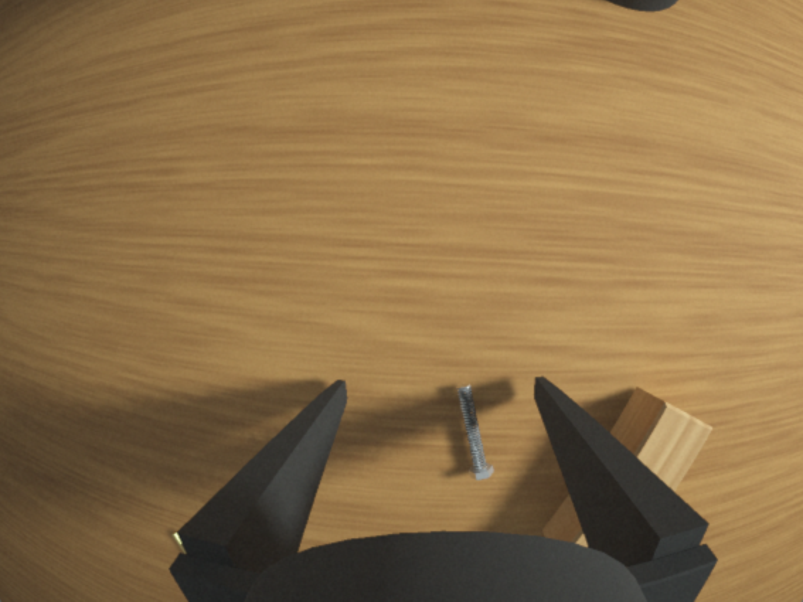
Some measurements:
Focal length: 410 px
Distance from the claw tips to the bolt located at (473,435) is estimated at 2.4 centimeters.
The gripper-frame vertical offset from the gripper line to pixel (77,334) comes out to 1.0 centimeters up.
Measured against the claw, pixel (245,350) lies left.
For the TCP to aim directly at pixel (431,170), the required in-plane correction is 0.4 centimeters left and 8.9 centimeters up.
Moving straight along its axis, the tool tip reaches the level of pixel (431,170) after 2.2 centimeters.
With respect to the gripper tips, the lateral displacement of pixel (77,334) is 20.7 centimeters left.
